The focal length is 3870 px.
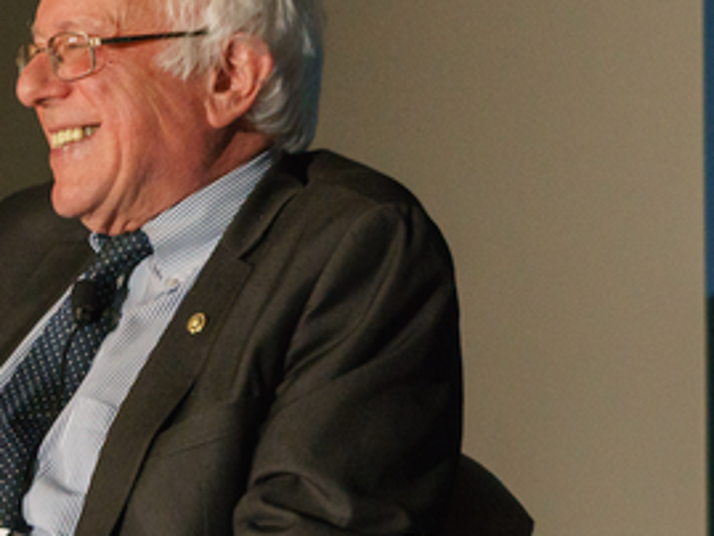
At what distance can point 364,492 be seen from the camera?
4929mm

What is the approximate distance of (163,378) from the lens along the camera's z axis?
206 inches

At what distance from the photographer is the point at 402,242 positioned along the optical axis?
5.26 metres

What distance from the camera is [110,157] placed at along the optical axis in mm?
5625

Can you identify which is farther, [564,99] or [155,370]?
[564,99]

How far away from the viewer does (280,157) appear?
5741mm

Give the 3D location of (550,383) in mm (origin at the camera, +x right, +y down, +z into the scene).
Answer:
(378, 226, 7555)

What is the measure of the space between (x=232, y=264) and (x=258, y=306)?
174 millimetres

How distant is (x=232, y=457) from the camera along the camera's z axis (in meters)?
5.03

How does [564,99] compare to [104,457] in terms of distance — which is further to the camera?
[564,99]

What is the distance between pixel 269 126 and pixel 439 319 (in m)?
0.68

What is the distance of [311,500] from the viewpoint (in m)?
4.88

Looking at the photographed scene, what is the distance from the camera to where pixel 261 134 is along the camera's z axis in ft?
19.0

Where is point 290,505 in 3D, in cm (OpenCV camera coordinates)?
(-8, 30, 488)

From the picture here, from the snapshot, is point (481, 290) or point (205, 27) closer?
point (205, 27)

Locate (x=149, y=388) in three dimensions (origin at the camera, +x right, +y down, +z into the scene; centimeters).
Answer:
(-28, 16, 523)

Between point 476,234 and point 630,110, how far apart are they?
51 centimetres

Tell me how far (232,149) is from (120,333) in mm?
369

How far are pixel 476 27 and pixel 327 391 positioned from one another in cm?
278

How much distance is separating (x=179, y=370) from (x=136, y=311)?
14.0 inches

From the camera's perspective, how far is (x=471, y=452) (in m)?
7.71
